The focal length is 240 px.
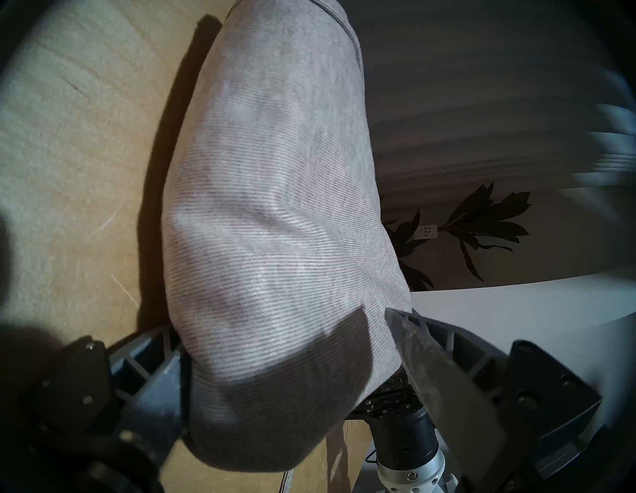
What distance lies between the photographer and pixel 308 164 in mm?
101

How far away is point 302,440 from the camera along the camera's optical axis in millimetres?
80

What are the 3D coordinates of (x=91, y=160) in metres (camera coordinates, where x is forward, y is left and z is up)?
(0.068, 0.074, 0.028)

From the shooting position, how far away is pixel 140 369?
60 millimetres

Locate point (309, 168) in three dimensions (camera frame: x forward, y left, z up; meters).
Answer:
(0.101, 0.001, 0.032)

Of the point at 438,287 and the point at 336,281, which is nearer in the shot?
the point at 336,281

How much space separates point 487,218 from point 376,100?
836 millimetres

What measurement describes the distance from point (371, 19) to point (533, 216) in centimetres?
136.1

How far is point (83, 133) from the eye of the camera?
0.210ft

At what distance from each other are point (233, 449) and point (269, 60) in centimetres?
15.2

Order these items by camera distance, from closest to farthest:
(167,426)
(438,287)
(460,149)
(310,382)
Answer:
(167,426) → (310,382) → (460,149) → (438,287)

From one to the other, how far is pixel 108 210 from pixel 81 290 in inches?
1.11

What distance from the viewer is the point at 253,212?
8.2cm

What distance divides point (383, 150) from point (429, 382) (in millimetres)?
1165

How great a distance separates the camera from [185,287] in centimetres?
7.4

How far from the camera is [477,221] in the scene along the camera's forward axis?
3.903 feet

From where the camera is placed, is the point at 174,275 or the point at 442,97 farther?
the point at 442,97

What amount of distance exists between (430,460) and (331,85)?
348 millimetres

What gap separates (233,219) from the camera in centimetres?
8.0

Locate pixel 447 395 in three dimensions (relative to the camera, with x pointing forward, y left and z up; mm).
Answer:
(68, -42, -47)

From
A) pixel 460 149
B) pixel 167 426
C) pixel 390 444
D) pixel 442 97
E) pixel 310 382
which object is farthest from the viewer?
pixel 460 149

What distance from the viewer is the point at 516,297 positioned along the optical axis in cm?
81.3

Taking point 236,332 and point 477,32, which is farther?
point 477,32
